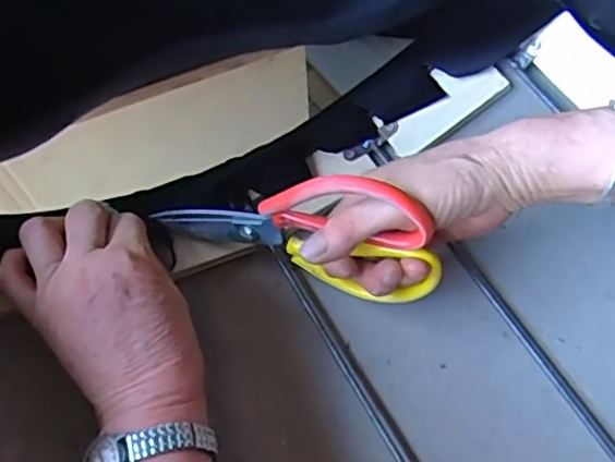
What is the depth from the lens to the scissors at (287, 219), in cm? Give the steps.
Edge pixels: (158, 211), (412, 301)
Physical size across the line of sight ≈ 16.9 cm
Size in pixels = √((412 - 158)² + (301 - 211)²) = 269 px
Focal length ≈ 630 px
Distance from the camera = focal length × physical size / size in pixels = 630 × 16.9 / 269 = 39.6 cm
